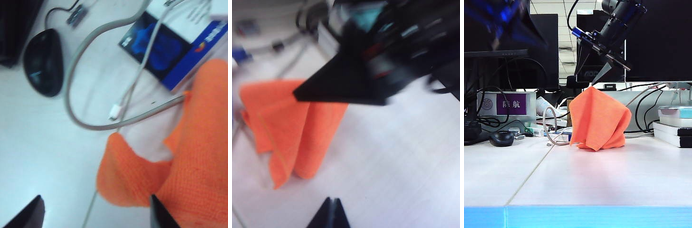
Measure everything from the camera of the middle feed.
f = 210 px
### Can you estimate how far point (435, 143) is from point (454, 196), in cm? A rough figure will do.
12 cm

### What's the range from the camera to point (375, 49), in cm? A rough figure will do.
14 cm

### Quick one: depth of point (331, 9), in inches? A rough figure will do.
19 in

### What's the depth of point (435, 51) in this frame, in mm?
156 mm

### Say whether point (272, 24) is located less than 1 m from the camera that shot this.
yes

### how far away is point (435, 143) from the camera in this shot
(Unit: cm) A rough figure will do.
51 cm

